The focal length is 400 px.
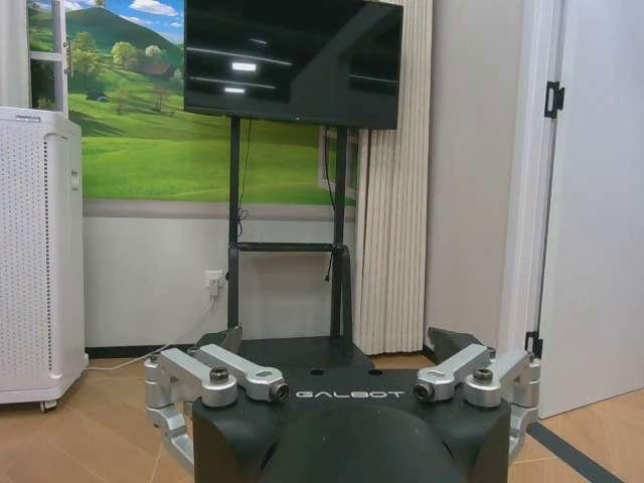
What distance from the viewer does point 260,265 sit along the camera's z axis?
1987 mm

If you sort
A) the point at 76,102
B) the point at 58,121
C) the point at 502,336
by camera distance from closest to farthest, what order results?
the point at 58,121 → the point at 502,336 → the point at 76,102

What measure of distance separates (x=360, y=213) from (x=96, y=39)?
142.4 centimetres

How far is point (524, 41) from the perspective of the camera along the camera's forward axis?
1391 millimetres

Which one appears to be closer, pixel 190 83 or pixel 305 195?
pixel 190 83

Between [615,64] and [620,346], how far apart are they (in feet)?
3.682

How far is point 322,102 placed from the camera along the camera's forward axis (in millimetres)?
1727

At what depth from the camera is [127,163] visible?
1797 mm

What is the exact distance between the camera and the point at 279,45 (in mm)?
1649

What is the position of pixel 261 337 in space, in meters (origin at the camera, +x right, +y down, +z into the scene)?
(-0.293, 0.476, 2.027)

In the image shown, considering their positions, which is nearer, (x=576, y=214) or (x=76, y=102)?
(x=576, y=214)

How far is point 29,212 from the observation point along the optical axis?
1.278m

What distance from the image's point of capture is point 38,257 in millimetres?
1299

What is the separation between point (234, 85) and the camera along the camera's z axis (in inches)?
63.99

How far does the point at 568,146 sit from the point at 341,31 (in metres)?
1.030

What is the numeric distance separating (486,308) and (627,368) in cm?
68.8

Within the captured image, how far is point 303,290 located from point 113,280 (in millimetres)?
915

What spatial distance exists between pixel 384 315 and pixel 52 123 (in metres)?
1.608

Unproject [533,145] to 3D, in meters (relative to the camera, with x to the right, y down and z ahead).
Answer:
(0.767, -0.355, 1.389)

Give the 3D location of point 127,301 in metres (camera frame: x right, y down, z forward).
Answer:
(-0.910, 0.268, 1.867)

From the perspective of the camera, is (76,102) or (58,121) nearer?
(58,121)

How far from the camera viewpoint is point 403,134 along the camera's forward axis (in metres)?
1.926

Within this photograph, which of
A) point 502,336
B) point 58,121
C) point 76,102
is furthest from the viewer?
point 76,102
